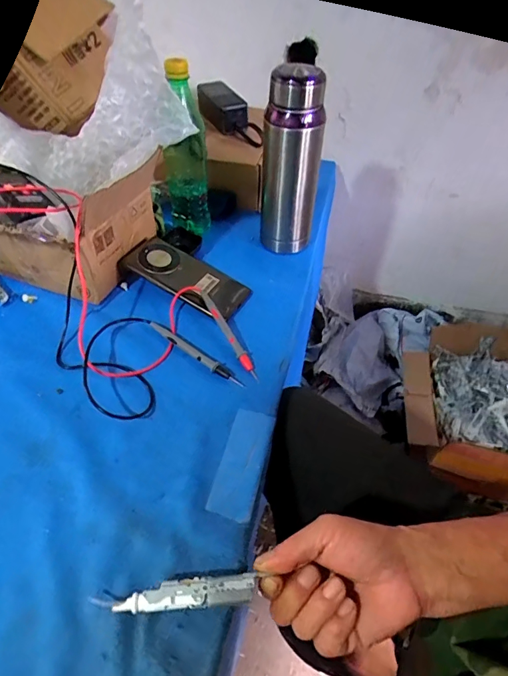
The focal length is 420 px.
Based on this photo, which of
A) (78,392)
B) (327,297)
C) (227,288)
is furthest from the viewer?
(327,297)

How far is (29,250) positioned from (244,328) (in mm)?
284

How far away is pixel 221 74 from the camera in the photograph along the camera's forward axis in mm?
1090

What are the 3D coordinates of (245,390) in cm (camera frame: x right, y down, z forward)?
(-0.9, 5.8, 46.6)

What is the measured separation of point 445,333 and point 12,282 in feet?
3.00

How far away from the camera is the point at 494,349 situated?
3.362 feet

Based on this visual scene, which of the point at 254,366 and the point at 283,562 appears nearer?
the point at 283,562

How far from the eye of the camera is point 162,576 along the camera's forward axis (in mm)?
340

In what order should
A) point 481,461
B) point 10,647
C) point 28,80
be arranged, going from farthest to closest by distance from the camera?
point 481,461 > point 28,80 > point 10,647

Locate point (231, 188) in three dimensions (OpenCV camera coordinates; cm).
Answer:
(-3.8, -25.5, 71.4)

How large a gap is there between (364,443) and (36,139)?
62.1 centimetres

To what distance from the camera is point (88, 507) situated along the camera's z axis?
375 mm

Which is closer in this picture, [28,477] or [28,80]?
[28,477]

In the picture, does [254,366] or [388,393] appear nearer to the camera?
[254,366]

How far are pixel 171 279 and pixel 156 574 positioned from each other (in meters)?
0.36

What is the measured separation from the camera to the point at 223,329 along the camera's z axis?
0.52m

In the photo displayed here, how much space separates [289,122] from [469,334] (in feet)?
2.41

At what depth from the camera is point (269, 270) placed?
2.004 feet

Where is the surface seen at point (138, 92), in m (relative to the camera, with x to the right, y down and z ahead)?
(-0.136, -0.291, 0.497)

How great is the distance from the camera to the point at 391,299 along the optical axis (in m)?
1.08

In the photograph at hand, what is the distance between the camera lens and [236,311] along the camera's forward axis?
55.1 centimetres

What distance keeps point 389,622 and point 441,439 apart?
2.331 ft

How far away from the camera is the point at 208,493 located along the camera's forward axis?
0.39m
